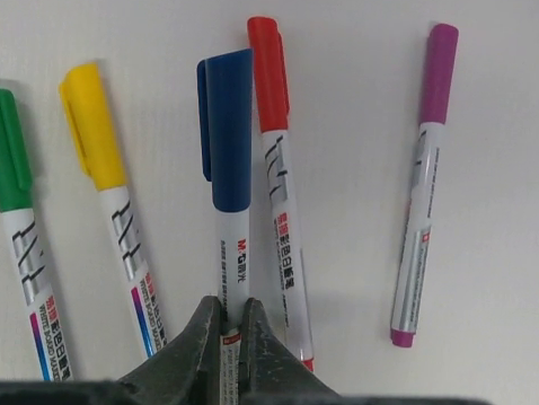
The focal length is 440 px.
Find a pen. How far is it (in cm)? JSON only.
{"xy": [442, 38], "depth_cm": 19.0}
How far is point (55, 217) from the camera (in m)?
0.157
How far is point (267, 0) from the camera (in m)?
0.174
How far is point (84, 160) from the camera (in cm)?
15.5
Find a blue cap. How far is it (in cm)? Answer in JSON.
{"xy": [224, 76], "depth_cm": 10.3}
